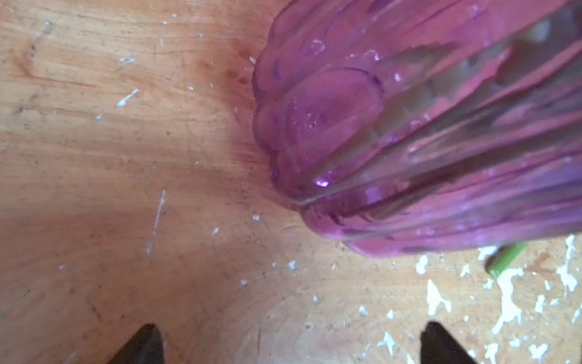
Question: Quick one: depth of the spot at pixel (x=319, y=315)?
a. 0.544 m
b. 0.078 m
c. 0.285 m
d. 0.149 m
Answer: d. 0.149 m

Question: what depth is the spot at pixel (x=125, y=14) at
a. 0.128 m
b. 0.349 m
c. 0.212 m
Answer: a. 0.128 m

Question: Along the viewing direction, how far away is the spot at pixel (x=107, y=106)?
a. 0.191 m
b. 0.123 m
Answer: b. 0.123 m

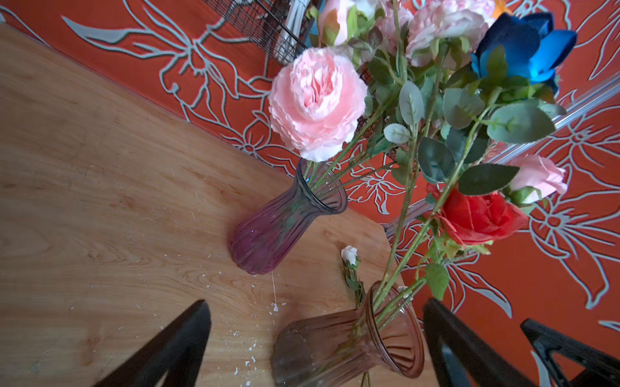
Question: Quick one: depth of the spot at pixel (x=198, y=365)?
a. 0.087 m
b. 0.213 m
c. 0.333 m
d. 0.136 m
Answer: a. 0.087 m

Question: what depth is the spot at pixel (x=492, y=88) at
a. 0.186 m
b. 0.107 m
Answer: a. 0.186 m

Question: Along the viewing direction, how far away is the spot at pixel (x=428, y=152)?
a. 0.210 m
b. 0.127 m
c. 0.572 m
d. 0.346 m
Answer: a. 0.210 m

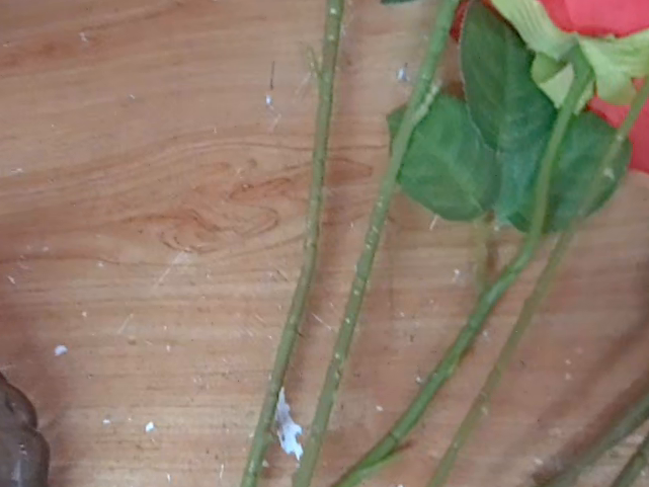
Question: Quick one: depth of the spot at pixel (x=307, y=175)?
a. 0.261 m
b. 0.492 m
Answer: a. 0.261 m

Question: what depth is the spot at pixel (x=492, y=367) at
a. 0.668 m
b. 0.389 m
c. 0.227 m
d. 1.145 m
Answer: c. 0.227 m

Question: Along the viewing direction, how far away is the spot at pixel (x=440, y=447)?
a. 0.220 m
b. 0.458 m
Answer: a. 0.220 m

